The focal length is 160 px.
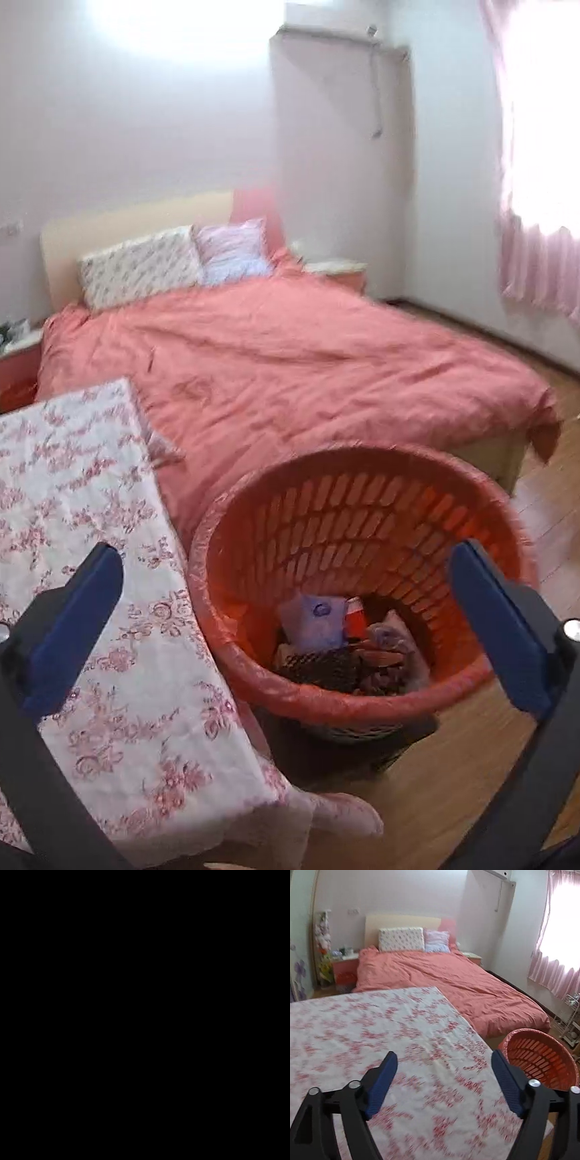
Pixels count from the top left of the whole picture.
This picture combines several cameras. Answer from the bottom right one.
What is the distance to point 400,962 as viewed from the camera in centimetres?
167.0

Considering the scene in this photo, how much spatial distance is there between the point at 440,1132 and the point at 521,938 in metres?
3.179

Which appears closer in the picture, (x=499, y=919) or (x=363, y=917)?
(x=363, y=917)

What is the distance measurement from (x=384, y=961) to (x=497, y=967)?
2455 mm

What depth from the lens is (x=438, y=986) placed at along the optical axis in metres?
1.245

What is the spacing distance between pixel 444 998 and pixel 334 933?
7.523ft

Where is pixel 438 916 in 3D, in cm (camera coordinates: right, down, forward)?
(3.9, -164.7, 224.0)

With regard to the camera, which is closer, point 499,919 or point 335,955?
point 335,955

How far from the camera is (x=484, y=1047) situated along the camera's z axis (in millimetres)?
353

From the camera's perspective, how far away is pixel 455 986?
1.287 m

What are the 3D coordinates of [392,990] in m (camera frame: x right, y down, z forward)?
(-0.149, -0.084, 0.529)

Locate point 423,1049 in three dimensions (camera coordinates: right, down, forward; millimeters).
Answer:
(-24, 74, 326)

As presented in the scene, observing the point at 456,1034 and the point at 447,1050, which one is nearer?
the point at 447,1050

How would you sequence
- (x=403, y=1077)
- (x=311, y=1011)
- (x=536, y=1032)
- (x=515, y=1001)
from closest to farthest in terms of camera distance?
(x=403, y=1077)
(x=311, y=1011)
(x=536, y=1032)
(x=515, y=1001)

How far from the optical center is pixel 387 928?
74.66 inches

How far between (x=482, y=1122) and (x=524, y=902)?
3398mm

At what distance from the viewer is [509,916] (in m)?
2.452

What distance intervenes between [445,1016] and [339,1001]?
343 mm

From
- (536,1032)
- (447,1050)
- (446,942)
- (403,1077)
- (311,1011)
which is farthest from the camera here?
(446,942)

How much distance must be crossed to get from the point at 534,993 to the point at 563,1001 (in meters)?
0.627

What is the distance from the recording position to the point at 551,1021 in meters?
1.927

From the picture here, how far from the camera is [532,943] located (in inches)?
85.56

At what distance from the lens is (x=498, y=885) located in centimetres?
211.4
